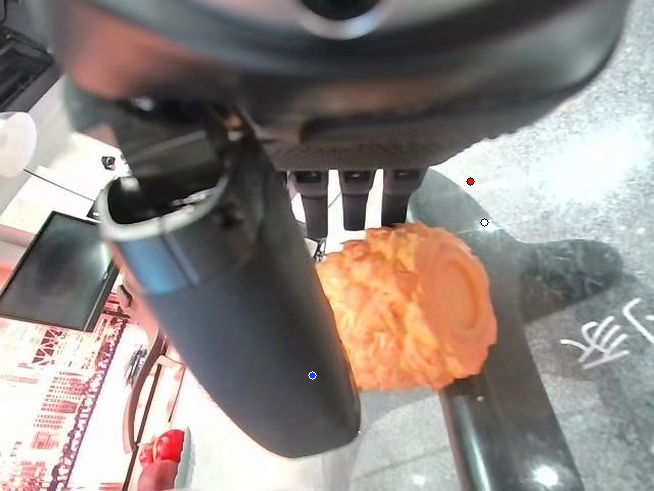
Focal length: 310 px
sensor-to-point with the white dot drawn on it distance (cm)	18.7
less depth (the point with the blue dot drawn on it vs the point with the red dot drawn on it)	point with the blue dot drawn on it
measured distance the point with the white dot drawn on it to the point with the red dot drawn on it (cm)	3.6
